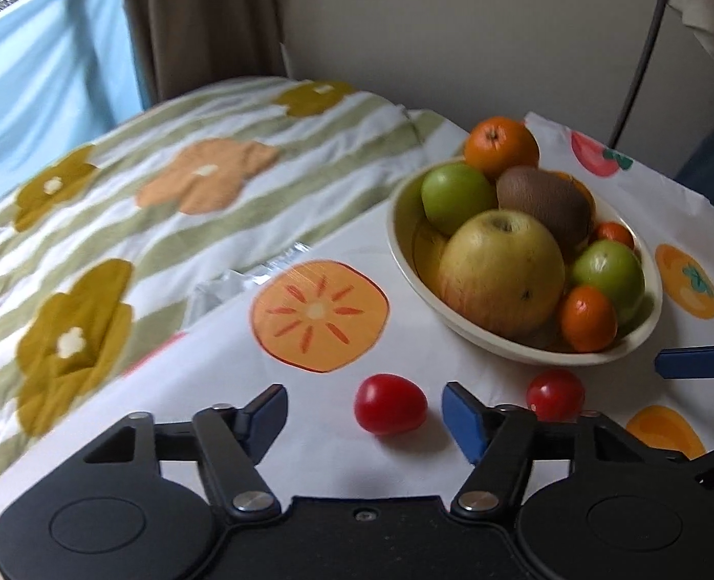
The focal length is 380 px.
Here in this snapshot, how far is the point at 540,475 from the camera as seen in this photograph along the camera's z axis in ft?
0.514

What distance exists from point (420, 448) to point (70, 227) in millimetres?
770

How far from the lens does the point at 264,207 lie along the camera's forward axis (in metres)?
0.610

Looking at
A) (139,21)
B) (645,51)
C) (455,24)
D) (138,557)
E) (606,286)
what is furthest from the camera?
(139,21)

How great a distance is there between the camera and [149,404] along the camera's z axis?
0.626 ft

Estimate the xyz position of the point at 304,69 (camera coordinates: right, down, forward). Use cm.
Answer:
(-19.3, -79.9, 120.7)

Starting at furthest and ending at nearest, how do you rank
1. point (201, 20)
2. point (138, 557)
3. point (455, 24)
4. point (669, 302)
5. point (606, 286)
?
point (201, 20), point (455, 24), point (669, 302), point (606, 286), point (138, 557)

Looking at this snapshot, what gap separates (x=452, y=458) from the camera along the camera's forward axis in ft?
0.564

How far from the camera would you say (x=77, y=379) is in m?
0.403

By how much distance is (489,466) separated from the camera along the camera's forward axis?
0.234 ft

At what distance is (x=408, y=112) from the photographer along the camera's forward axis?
793 millimetres

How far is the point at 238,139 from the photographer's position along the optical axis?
77.1 centimetres

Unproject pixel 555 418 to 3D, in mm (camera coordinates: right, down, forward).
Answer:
(101, 64, 167)

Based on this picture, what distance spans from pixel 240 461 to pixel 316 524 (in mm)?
27

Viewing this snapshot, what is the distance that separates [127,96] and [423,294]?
1.424 meters

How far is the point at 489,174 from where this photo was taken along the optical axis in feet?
0.837

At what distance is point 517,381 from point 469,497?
15.5cm

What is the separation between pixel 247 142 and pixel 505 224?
0.708 metres

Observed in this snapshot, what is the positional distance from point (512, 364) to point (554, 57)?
79.9 cm

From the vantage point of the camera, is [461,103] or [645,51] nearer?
[645,51]

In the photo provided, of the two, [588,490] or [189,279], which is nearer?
[588,490]

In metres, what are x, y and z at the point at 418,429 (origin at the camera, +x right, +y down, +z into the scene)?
(0.031, 0.071, 0.183)

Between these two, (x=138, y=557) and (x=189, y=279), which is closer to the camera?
(x=138, y=557)
